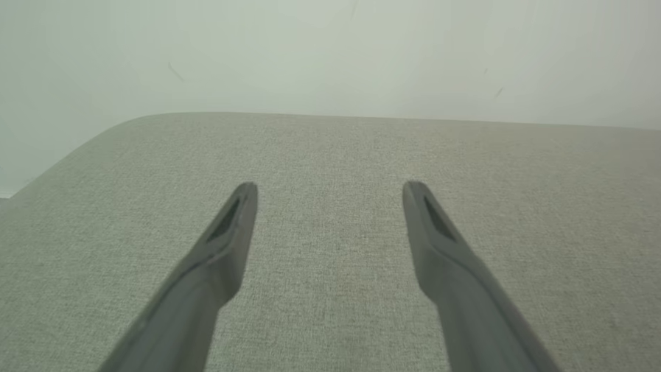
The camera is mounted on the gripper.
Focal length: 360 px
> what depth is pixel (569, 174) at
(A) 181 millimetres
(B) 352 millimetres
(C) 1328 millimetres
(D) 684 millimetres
B
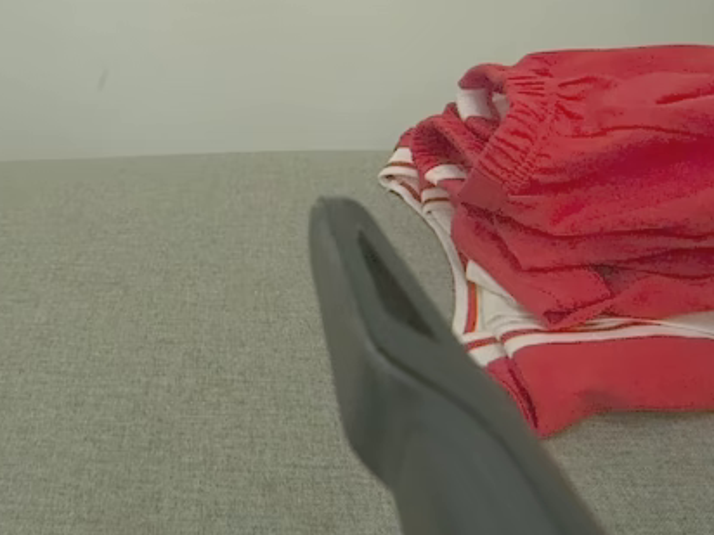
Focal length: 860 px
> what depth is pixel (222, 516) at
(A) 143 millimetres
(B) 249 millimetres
B
